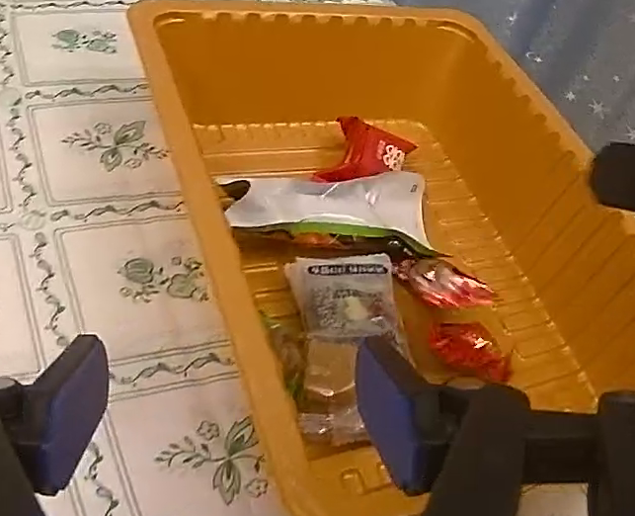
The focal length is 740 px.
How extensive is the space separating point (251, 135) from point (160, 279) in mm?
115

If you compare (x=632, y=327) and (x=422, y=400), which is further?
(x=632, y=327)

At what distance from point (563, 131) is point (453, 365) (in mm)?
142

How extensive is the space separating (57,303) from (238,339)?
0.102 meters

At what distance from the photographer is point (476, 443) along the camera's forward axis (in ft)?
0.294

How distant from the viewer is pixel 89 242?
0.319 meters

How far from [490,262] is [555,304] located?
43 millimetres

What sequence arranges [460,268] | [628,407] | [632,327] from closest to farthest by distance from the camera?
[628,407] → [632,327] → [460,268]

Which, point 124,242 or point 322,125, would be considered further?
point 322,125

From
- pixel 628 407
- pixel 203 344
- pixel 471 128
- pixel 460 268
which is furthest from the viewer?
pixel 471 128

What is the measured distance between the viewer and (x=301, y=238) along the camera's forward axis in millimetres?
333

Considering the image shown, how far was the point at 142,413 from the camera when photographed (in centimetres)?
27.3

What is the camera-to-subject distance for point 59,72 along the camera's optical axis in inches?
15.03

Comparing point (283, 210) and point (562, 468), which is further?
point (283, 210)

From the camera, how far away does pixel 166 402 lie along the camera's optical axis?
279 mm

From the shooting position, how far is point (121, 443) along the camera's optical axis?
0.263m

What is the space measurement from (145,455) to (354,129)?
20.8cm

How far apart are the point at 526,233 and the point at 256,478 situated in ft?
0.650

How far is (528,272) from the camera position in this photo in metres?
0.380

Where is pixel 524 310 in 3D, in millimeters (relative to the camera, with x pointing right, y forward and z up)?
(106, 368, -28)

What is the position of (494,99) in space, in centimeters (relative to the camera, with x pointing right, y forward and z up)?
(10.1, 40.4, 8.7)

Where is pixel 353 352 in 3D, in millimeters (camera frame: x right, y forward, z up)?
(14, 280, -36)

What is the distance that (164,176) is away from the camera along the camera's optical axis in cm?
35.8
